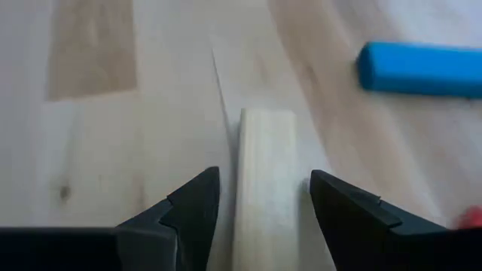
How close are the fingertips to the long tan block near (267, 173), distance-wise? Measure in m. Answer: ~0.003 m
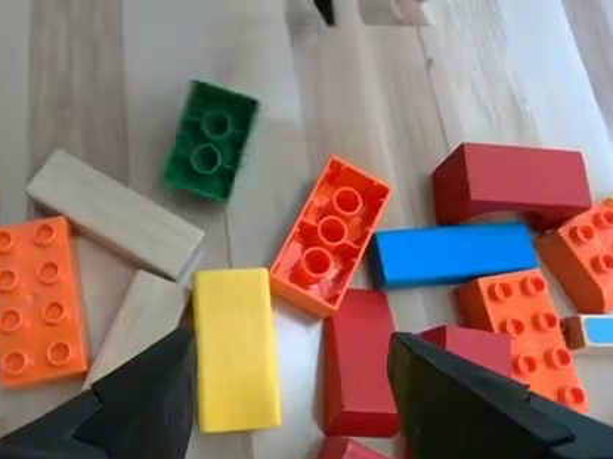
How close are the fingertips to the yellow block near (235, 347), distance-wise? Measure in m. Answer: ~0.072 m
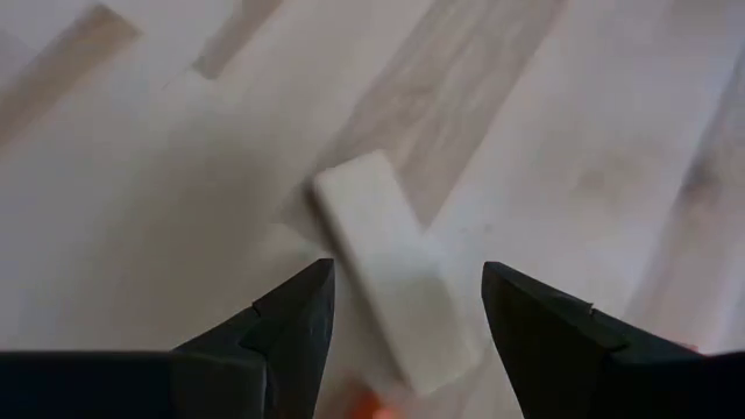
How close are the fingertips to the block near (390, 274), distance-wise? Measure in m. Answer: ~0.022 m
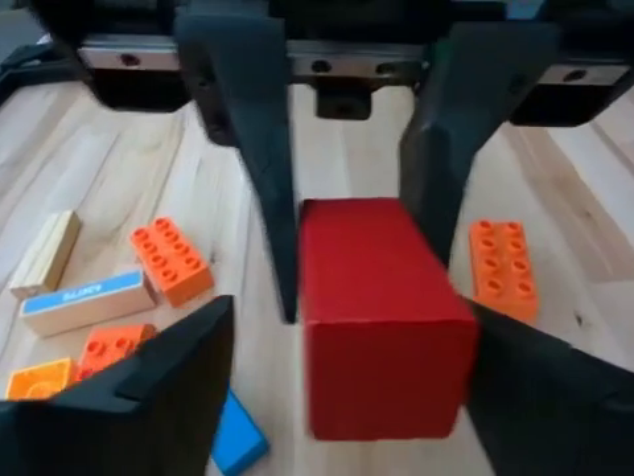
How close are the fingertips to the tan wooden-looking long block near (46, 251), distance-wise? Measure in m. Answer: ~0.275 m
